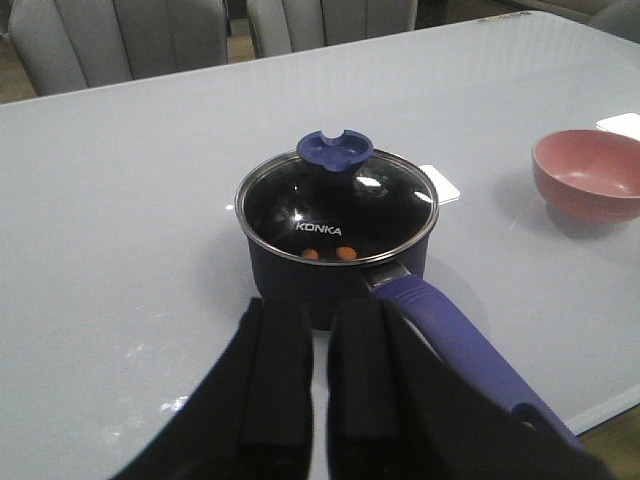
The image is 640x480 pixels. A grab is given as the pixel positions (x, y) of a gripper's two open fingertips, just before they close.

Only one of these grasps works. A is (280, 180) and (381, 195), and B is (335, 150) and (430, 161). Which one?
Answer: A

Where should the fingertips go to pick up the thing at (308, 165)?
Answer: [[286, 181], [386, 176]]

